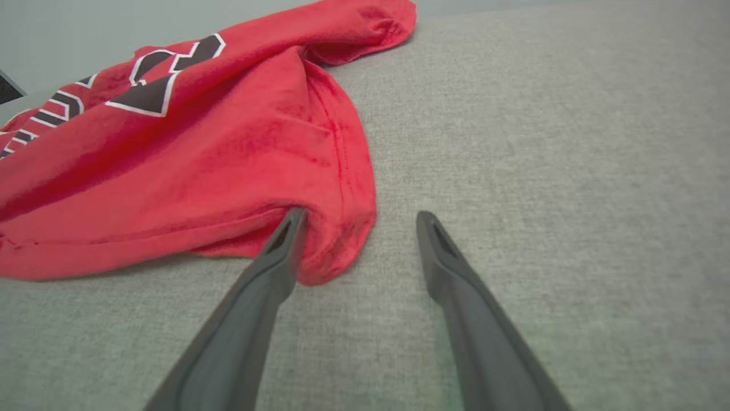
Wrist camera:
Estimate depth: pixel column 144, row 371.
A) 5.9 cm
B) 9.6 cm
B

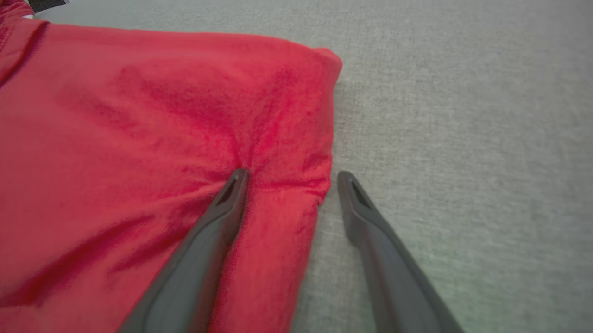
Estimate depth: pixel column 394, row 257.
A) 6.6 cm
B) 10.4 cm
A

